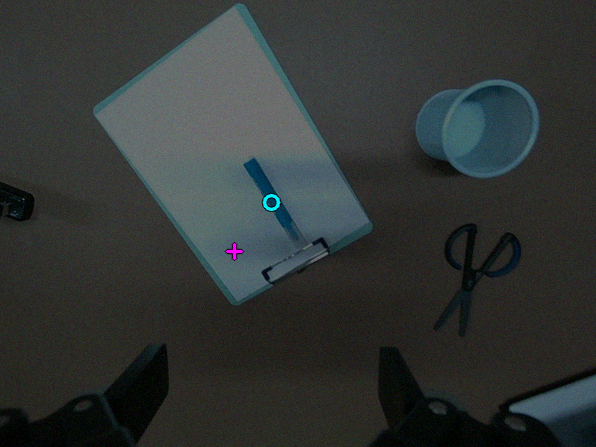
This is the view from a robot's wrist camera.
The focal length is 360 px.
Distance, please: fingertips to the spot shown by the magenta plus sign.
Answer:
326 millimetres
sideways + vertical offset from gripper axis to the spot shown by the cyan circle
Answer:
22 millimetres left, 54 millimetres up
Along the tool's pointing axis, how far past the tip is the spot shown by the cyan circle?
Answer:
291 millimetres
